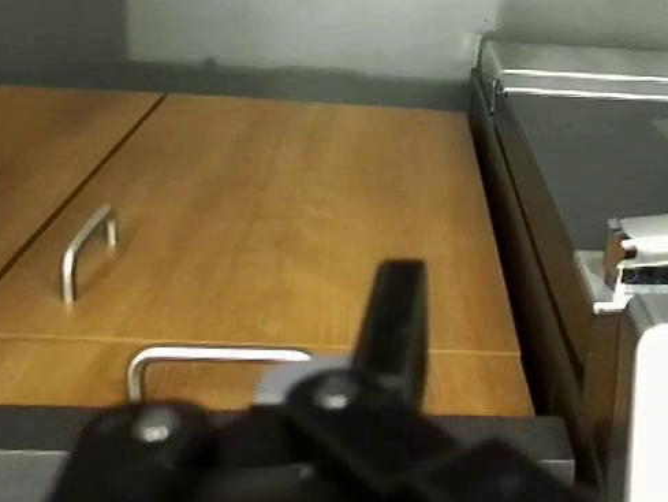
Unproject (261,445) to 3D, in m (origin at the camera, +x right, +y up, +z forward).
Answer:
(-0.008, -0.022, 0.118)

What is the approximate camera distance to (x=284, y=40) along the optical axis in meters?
1.260

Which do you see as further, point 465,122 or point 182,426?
point 465,122

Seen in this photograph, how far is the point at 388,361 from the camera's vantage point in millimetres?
128

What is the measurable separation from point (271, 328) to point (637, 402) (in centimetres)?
31.0

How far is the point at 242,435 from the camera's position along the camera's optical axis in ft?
0.396

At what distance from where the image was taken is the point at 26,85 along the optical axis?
4.286 ft

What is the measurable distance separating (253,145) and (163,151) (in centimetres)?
8.6

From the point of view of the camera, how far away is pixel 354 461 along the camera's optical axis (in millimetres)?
106

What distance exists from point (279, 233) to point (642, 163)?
28.9 centimetres

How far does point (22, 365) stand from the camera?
605 millimetres

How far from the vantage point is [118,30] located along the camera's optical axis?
126.9 cm

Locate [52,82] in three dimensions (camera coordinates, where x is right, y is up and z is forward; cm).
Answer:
(-33.8, 20.8, 130.4)

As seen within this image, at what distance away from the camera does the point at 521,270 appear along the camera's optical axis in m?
0.737

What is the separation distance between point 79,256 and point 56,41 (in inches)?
23.85

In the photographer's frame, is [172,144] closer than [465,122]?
Yes

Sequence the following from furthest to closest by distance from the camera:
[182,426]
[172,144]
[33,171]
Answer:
[172,144]
[33,171]
[182,426]

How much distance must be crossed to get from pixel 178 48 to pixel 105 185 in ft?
1.364

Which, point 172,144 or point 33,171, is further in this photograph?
point 172,144

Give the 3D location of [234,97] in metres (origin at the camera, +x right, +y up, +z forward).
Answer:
(-0.121, 0.194, 1.297)

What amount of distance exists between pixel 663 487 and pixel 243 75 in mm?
976

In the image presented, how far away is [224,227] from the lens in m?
0.817

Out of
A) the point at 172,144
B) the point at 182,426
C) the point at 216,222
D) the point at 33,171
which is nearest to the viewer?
the point at 182,426
